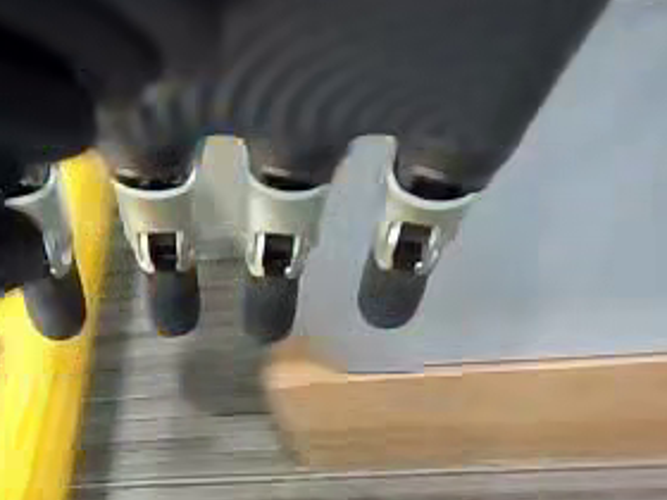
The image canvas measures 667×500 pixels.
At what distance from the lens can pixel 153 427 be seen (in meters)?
0.654

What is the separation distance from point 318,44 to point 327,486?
58.9 cm

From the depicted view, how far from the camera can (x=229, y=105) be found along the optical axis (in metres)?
0.096

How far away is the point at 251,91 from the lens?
0.093m

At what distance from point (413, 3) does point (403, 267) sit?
3.46 inches

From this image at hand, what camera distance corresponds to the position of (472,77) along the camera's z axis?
3.73 inches

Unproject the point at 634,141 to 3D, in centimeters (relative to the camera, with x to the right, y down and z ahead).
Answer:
(10.5, -3.6, 30.2)

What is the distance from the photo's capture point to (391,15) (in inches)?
3.31

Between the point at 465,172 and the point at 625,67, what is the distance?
16.5cm

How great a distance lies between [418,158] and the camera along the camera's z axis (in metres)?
0.114

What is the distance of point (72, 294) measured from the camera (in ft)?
0.594

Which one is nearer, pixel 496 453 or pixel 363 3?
pixel 363 3

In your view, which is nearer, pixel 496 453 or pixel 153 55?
pixel 153 55

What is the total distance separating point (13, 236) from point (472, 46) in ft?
0.175

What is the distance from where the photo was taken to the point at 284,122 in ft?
0.330

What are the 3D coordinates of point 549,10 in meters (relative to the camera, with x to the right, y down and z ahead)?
(0.021, -0.023, 0.086)

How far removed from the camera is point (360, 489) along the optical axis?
2.059 ft

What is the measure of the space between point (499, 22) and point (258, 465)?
0.598m

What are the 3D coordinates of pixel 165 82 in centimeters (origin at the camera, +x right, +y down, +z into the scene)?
(-1.9, -1.9, 8.6)

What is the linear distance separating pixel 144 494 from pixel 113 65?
0.620 metres
